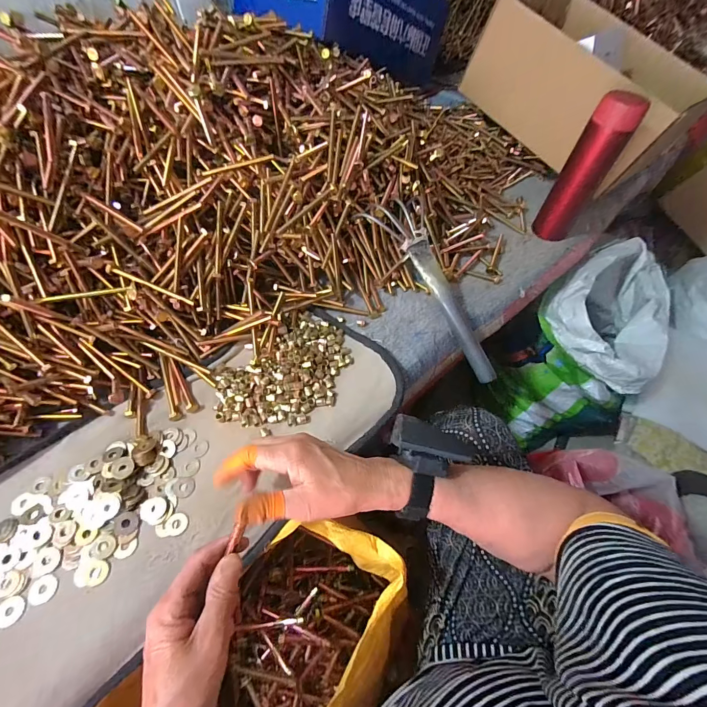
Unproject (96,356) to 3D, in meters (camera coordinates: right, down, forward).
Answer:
(-0.311, 0.003, 0.414)

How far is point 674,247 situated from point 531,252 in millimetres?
860

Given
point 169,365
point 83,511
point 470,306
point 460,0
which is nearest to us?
point 83,511

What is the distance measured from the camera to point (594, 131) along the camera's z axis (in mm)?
497

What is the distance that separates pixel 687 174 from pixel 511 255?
0.930 meters

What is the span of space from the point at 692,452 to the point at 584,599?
1.776 ft

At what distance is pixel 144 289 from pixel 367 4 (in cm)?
71.8

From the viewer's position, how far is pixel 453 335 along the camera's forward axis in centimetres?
48.6

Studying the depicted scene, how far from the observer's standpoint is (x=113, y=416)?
0.413 metres

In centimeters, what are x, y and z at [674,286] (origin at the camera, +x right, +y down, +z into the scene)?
(74.8, -15.7, 79.5)

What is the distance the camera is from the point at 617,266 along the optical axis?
2.417ft

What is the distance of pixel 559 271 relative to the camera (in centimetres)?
61.4

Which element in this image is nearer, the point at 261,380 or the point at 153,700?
the point at 153,700

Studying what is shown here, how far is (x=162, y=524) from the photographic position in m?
0.353

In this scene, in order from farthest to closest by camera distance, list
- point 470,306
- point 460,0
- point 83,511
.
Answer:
point 460,0 → point 470,306 → point 83,511

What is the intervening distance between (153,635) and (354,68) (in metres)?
0.878

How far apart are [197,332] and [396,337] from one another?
10.52 inches

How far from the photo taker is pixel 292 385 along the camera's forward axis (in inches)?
16.68

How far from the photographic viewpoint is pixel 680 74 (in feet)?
2.025

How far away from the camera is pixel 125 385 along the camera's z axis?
1.391 feet

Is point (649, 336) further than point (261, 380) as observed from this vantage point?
Yes

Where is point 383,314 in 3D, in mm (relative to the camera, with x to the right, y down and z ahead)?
(44, -57, 503)

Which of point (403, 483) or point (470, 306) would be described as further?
point (470, 306)
